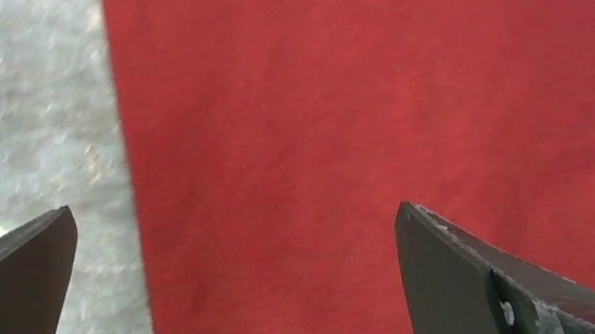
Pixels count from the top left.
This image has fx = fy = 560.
<question>What's the horizontal offset of the red cloth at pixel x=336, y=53 from the tool tip in this view?</question>
<answer>right: 76 mm</answer>
<question>Estimate the camera's range to the red cloth.</question>
<answer>about 434 mm</answer>
